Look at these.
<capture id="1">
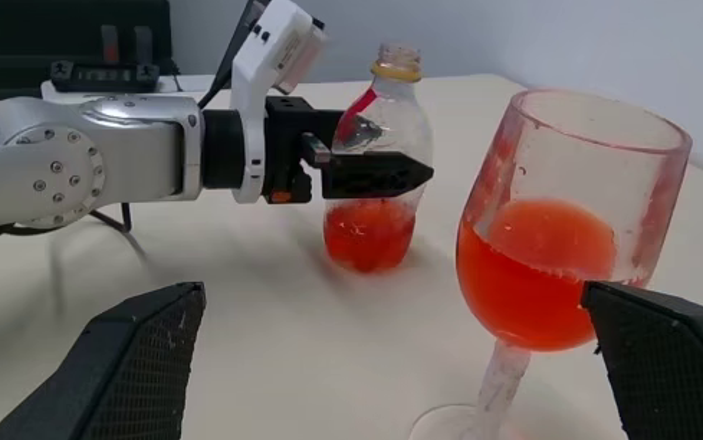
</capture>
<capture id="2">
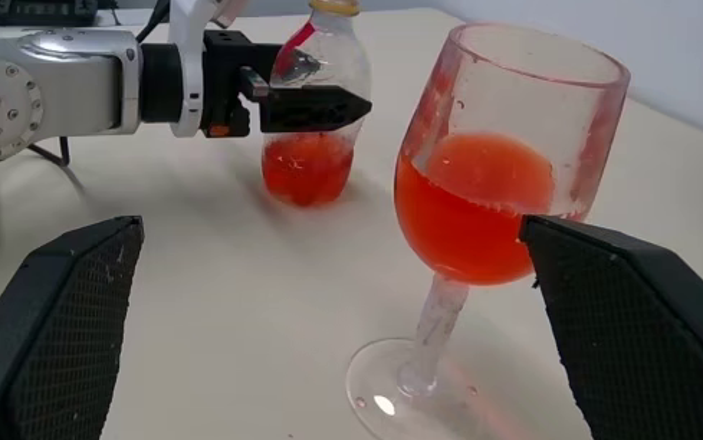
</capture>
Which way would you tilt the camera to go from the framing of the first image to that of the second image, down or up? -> Down
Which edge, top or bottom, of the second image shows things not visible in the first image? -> Bottom
